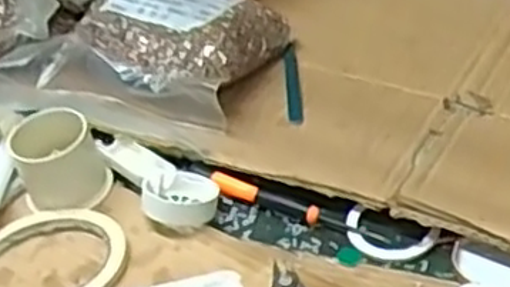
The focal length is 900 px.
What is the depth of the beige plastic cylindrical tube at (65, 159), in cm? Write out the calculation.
Endpoints: (47, 108), (90, 209)
Real size ~ 7.2 cm
Size in the image = sqrt((90 - 47)**2 + (209 - 108)**2) = 110 px
Depth = focal length * real size / size in the image = 900 * 7.2 / 110 = 58.9 cm
